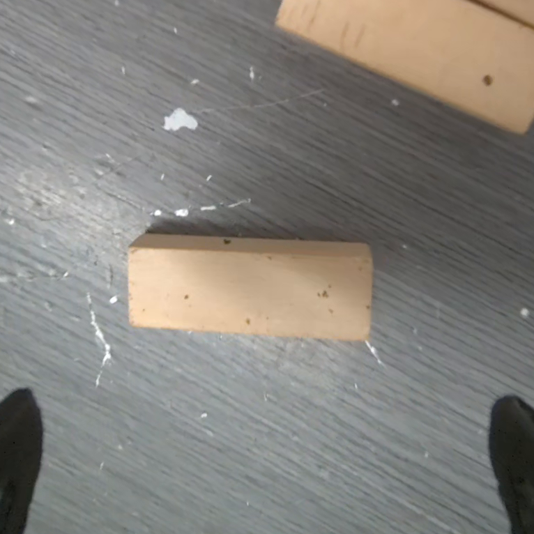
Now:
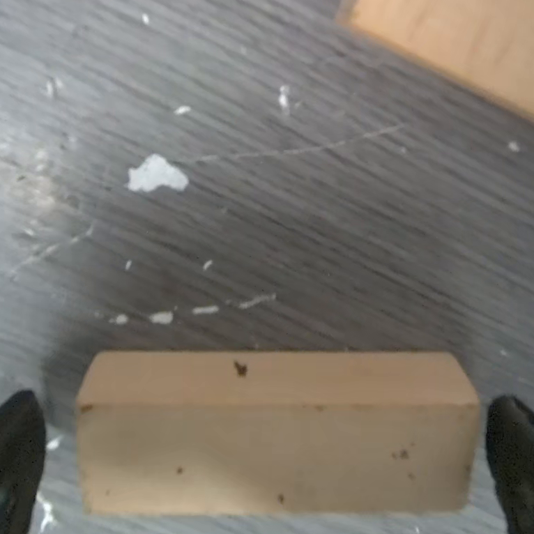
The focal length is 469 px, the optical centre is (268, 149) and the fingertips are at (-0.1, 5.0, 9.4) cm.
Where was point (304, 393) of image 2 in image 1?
[261, 250]
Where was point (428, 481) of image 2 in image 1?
[342, 315]
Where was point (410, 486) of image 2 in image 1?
[331, 318]
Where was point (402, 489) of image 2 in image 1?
[326, 320]
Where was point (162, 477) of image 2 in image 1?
[176, 301]
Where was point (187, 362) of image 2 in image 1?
[195, 238]
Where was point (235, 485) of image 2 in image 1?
[219, 310]
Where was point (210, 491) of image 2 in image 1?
[205, 313]
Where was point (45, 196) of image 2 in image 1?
[117, 133]
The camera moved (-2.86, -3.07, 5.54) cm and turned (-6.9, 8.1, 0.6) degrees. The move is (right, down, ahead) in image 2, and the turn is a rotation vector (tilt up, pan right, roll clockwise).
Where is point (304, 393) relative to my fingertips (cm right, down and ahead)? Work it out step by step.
Same point in image 1: (261, 250)
Lens distortion: small
Corrected for the turn = (261, 250) rotated by (6.9, -8.1, -0.6) degrees = (196, 193)
Disparity in y = 193 − 393 = -200 px
Pixels from centre = 193 − 149 = 44 px
Depth = (focal length × move down − pixels from centre × move ahead) / disparity = (469 × (-3.07) − 44 × 5.54) / (-200) = (-1439.83 − 243.76) / (-200) = -1683.59 / (-200) = 8.4 cm
Right of the camera ≈ 0.7 cm
Down from the camera ≈ 4.1 cm
From the fingertips = (right, down, depth) − fingertips = (0.7, 4.1, 8.4) − (-0.1, 5.0, 9.4) = (0.8, -0.9, -1.0) cm
Between the fingers? maybe
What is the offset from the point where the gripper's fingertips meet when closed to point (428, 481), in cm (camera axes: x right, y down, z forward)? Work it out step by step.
Same point in image 1: (342, 315)
Lens distortion: small
Corrected for the turn = (342, 315) rotated by (6.9, -8.1, -0.6) degrees = (275, 252)
Disparity in y = 252 − 481 = -229 px
Pixels from centre = 252 − 149 = 103 px
Depth = (focal length × move down − pixels from centre × move ahead) / disparity = (469 × (-3.07) − 103 × 5.54) / (-229) = (-1439.83 − 570.62) / (-229) = -2010.45 / (-229) = 8.8 cm
Right of the camera ≈ 3.0 cm
Down from the camera ≈ 5.8 cm
From the fingertips = (right, down, depth) − fingertips = (3.0, 5.8, 8.8) − (-0.1, 5.0, 9.4) = (3.1, 0.8, -0.6) cm
Between the fingers? maybe
